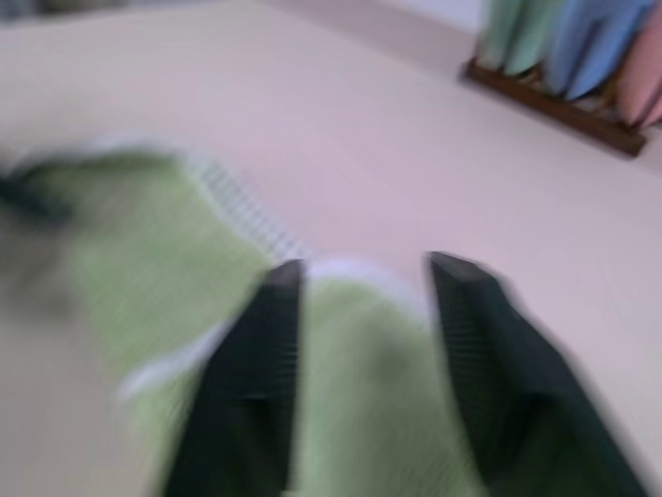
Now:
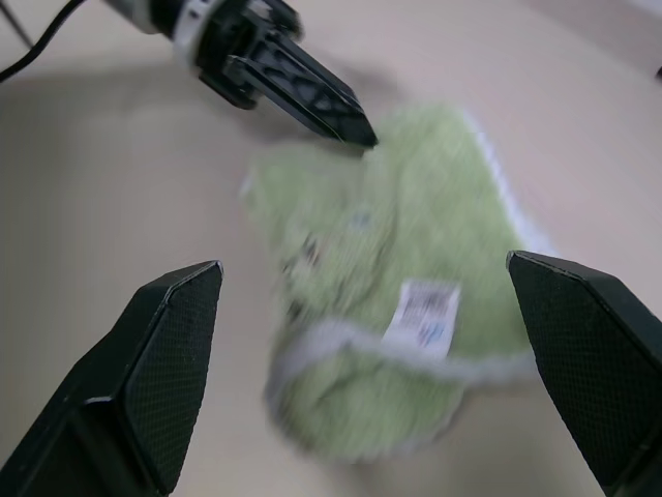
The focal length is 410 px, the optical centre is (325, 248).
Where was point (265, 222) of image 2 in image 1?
[95, 315]
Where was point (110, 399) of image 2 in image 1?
on the gripper
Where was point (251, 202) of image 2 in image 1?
[80, 298]
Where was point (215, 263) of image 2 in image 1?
on the gripper
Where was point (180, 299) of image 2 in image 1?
on the gripper
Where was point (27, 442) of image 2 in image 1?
on the gripper
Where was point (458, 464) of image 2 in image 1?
out of view
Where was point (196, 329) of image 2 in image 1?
on the gripper
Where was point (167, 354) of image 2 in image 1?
on the gripper
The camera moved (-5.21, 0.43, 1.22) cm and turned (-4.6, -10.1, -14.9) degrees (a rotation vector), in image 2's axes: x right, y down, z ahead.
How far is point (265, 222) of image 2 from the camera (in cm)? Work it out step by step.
Match in image 1: (95, 315)
Lens distortion: small
Corrected for the turn = (95, 315) rotated by (4.6, 10.1, 14.9) degrees = (178, 231)
Disparity in x = 178 − 265 = -87 px
Pixels from centre = 178 − 325 = -147 px
Depth = (focal length × move right − pixels from centre × move ahead) ÷ disparity = (410 × (-5.21) − (-147) × 1.22) ÷ (-87) = (-2136.1 − (-179.34)) ÷ (-87) = -1956.76 ÷ (-87) = 22.5 cm
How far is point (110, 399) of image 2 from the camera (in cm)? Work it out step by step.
Match in image 1: it moves with the camera, so can't triangulate
Depth ≈ 5.6 cm
